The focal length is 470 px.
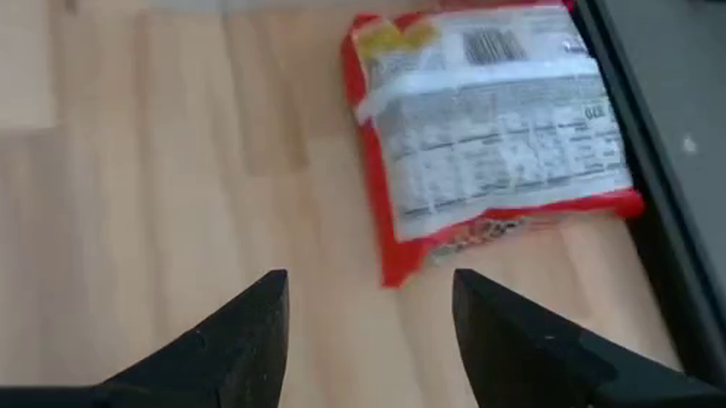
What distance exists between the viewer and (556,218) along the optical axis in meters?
0.215

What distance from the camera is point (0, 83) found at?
173 millimetres

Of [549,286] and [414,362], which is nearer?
[414,362]

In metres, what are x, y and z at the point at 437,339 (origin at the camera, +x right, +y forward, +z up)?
(0.031, 0.201, -0.057)

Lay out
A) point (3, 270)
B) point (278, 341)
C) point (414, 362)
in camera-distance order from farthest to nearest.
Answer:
point (414, 362), point (3, 270), point (278, 341)

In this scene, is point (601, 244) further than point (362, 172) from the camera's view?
Yes

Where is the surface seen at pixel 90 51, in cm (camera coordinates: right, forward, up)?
(-11.3, 18.8, 6.3)

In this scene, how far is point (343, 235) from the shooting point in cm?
20.0

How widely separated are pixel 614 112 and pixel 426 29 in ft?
0.370

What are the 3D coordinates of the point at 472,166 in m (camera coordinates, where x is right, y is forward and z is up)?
(0.043, 0.188, 0.015)

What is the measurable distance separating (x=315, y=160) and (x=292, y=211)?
2.6 centimetres

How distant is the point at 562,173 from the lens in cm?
20.1

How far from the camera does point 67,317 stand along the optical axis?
6.26 inches

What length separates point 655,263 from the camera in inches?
9.37

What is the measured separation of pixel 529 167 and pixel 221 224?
0.126m

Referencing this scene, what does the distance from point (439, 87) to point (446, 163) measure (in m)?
0.030

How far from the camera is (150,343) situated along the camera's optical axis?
0.543ft

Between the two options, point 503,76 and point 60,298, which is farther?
point 503,76

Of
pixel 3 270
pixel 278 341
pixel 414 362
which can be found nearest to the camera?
pixel 278 341

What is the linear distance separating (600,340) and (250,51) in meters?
0.185

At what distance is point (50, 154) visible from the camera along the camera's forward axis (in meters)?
0.172

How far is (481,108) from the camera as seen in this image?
0.630ft

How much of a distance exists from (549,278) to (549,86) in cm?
8.8
